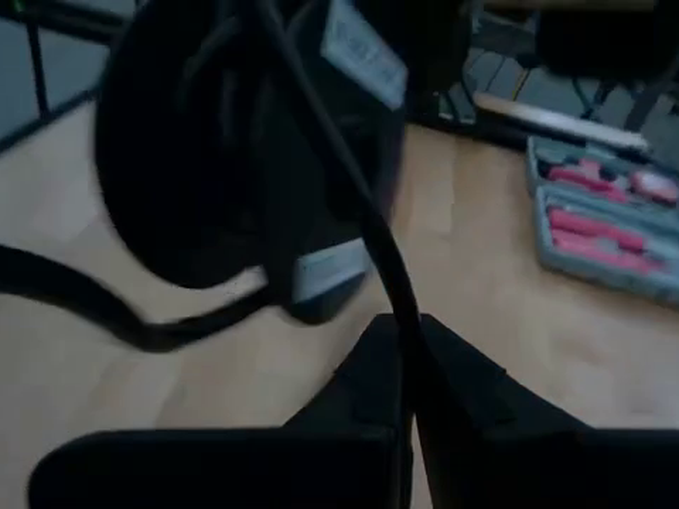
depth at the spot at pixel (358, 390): 6.8cm
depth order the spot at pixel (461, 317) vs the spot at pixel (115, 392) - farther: the spot at pixel (461, 317)
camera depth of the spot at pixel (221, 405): 27.8cm
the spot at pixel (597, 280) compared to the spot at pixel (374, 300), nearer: the spot at pixel (374, 300)
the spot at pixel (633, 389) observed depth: 33.4cm
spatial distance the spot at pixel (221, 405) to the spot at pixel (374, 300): 14.0cm
